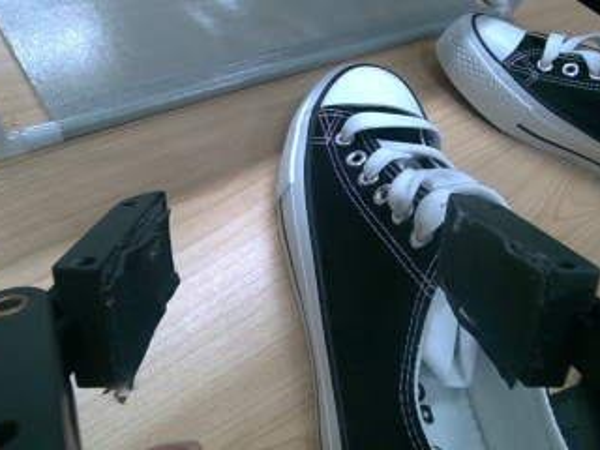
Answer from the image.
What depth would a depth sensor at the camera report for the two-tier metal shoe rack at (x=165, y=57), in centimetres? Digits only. 25.9
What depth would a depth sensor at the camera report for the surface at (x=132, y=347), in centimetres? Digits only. 8.1
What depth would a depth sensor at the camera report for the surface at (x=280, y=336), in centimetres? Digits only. 18.3
